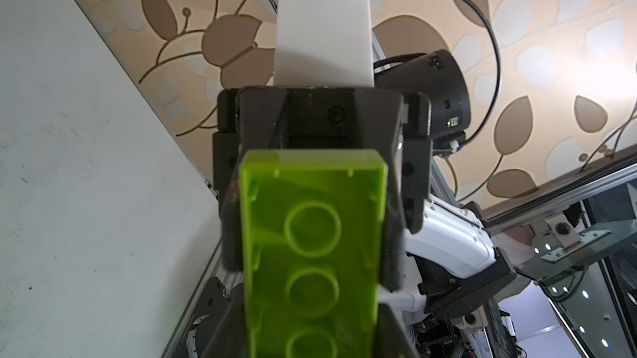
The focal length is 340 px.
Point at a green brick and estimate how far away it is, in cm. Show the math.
Pixel: (314, 196)
Opposite edges: (245, 280), (377, 280)
Span in pixels = 377 - 245 = 132 px
Actual span ~ 3.0 cm
Distance from the camera = focal length * actual span / span in pixels = 340 * 3.0 / 132 = 7.7 cm
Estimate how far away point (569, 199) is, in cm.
69.4
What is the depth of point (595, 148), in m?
0.684
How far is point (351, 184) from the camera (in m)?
0.076
